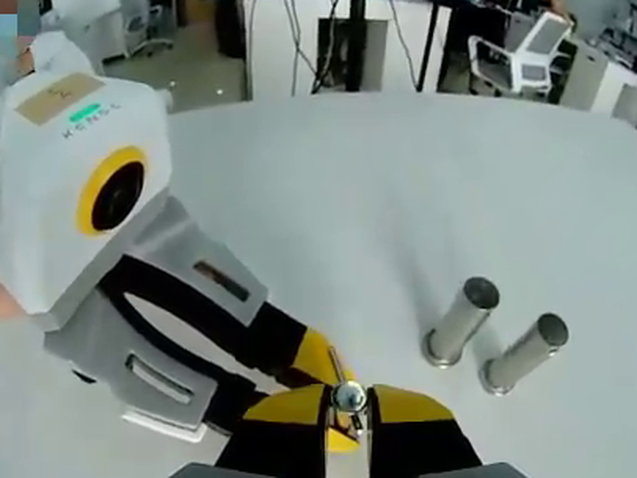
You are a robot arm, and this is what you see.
Of pixel (378,33) and pixel (436,422), the camera is farther from pixel (378,33).
Of pixel (510,39) and pixel (609,193), the camera is farther from pixel (510,39).
Of pixel (273,265) and pixel (222,54), the camera is farther from pixel (222,54).
Relative to the camera, pixel (129,367) sits at a depth of 94 millimeters.
